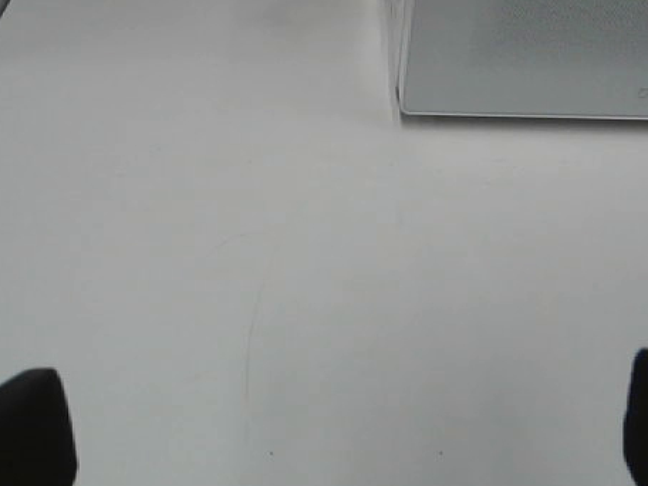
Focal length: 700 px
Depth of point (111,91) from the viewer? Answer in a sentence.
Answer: It's 56.4 cm away.
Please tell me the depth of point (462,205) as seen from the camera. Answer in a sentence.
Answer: The depth is 48.1 cm.
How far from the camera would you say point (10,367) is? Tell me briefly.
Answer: Looks like 40.4 cm.
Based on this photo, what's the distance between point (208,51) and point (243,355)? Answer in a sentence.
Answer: I'd say 30.0 cm.
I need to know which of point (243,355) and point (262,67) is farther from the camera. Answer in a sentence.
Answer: Point (262,67) is the more distant one.
